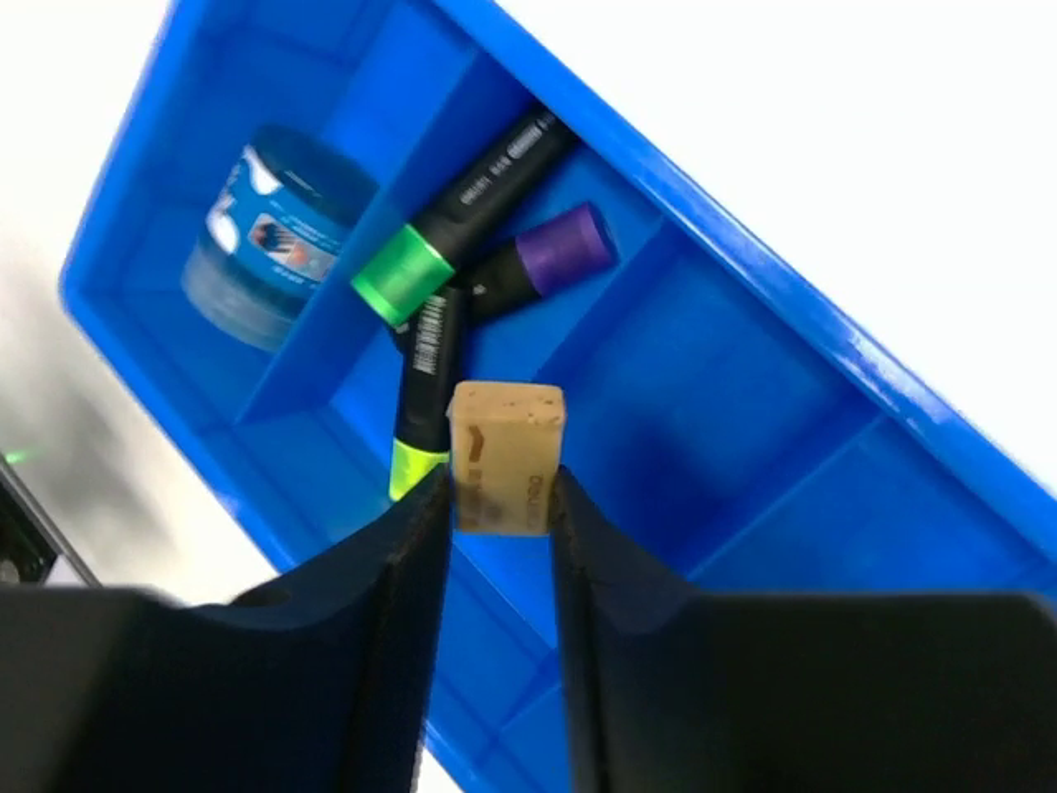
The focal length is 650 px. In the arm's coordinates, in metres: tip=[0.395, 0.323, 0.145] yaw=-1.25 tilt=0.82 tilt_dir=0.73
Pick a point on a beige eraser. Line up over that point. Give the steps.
Beige eraser: pixel (507, 455)
Going straight down, the gripper lands at: (501, 478)
Error right in the picture ≈ 0.007 m
Error up in the picture ≈ 0.008 m
Picture right, in the arm's axes = (cos(yaw), sin(yaw)) = (cos(-1.25), sin(-1.25)) = (0.315, -0.949)
Picture up, in the arm's axes = (-sin(yaw), cos(yaw)) = (0.949, 0.315)
Move = error right × picture right + error up × picture up = 0.007 × (0.315, -0.949) + 0.008 × (0.949, 0.315) = (0.010, -0.004) m
Target = tip + move = (0.395, 0.323) + (0.010, -0.004) = (0.405, 0.319) m
Length of the move = √(0.010² + (-0.004)²) = 0.011 m
Lined up before moving (within 0.02 m)? 0.011 < 0.02, so yes
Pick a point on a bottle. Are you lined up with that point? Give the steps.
Bottle: pixel (273, 232)
Going straight down, the gripper lands at: (501, 478)
Error right in the picture ≈ -0.121 m
Error up in the picture ≈ 0.065 m
Picture right, in the arm's axes = (cos(yaw), sin(yaw)) = (cos(-1.25), sin(-1.25)) = (0.315, -0.949)
Picture up, in the arm's axes = (-sin(yaw), cos(yaw)) = (0.949, 0.315)
Move = error right × picture right + error up × picture up = -0.121 × (0.315, -0.949) + 0.065 × (0.949, 0.315) = (0.024, 0.135) m
Target = tip + move = (0.395, 0.323) + (0.024, 0.135) = (0.419, 0.458) m
Length of the move = √(0.024² + 0.135²) = 0.137 m
Lined up (within 0.02 m)? 0.137 ≥ 0.02, so no
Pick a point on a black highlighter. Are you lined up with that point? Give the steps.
Black highlighter: pixel (433, 339)
Going straight down, the gripper lands at: (501, 478)
Error right in the picture ≈ -0.077 m
Error up in the picture ≈ 0.026 m
Picture right, in the arm's axes = (cos(yaw), sin(yaw)) = (cos(-1.25), sin(-1.25)) = (0.315, -0.949)
Picture up, in the arm's axes = (-sin(yaw), cos(yaw)) = (0.949, 0.315)
Move = error right × picture right + error up × picture up = -0.077 × (0.315, -0.949) + 0.026 × (0.949, 0.315) = (0.000, 0.081) m
Target = tip + move = (0.395, 0.323) + (0.000, 0.081) = (0.395, 0.404) m
Length of the move = √(0.000² + 0.081²) = 0.081 m
Lined up (within 0.02 m)? 0.081 ≥ 0.02, so no
